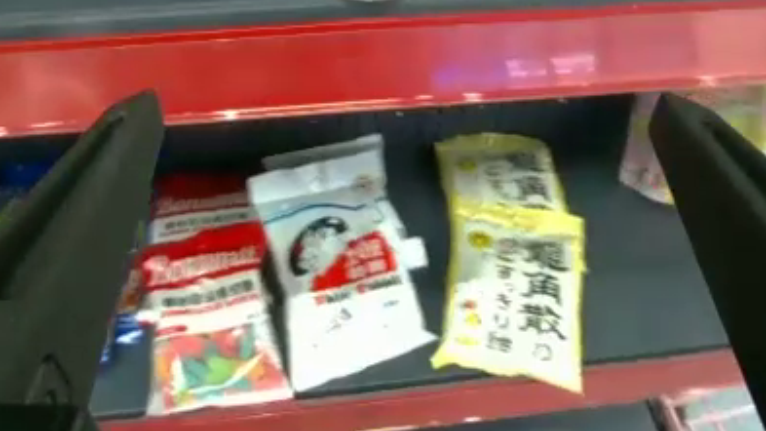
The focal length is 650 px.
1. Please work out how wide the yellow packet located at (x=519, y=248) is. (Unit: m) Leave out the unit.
0.124
